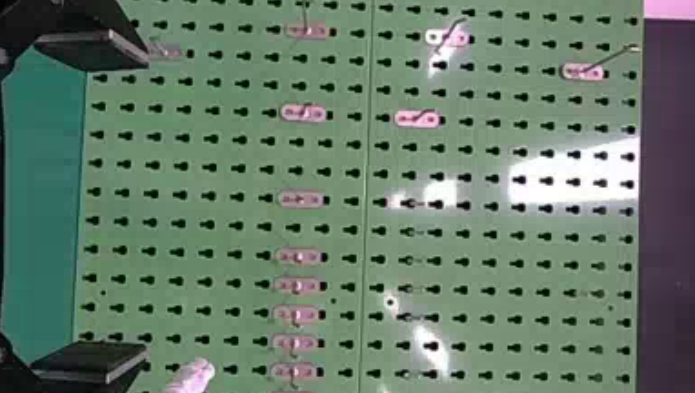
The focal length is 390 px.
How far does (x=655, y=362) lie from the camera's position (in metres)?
0.787

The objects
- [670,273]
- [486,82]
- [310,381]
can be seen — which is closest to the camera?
[310,381]

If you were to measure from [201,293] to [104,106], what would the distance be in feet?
1.249

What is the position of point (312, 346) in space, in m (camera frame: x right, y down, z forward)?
(-0.062, 0.262, 0.675)

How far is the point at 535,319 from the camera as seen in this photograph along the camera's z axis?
0.713 m

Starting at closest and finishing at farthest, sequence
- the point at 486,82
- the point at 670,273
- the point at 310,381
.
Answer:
the point at 310,381 → the point at 486,82 → the point at 670,273

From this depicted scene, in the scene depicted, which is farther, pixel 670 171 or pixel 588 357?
pixel 670 171

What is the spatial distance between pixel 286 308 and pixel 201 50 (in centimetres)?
47.8

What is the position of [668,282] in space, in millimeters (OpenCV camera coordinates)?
(635, 172, 795)

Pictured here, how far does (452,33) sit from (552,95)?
21.4 cm

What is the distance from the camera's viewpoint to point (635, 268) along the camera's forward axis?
2.367 ft

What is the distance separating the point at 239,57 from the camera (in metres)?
0.707

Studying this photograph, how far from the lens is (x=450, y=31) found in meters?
0.696

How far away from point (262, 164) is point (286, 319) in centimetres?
27.2

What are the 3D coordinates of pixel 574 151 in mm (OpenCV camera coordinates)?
(411, -81, 729)

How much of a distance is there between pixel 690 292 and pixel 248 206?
87.8cm

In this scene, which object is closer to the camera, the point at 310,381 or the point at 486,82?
the point at 310,381

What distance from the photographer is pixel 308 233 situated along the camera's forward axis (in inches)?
26.94

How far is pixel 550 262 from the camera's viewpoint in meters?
0.715

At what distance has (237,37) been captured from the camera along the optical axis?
69.1 cm

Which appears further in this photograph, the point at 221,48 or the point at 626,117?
the point at 626,117

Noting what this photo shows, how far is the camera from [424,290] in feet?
2.293

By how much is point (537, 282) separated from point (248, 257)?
515mm
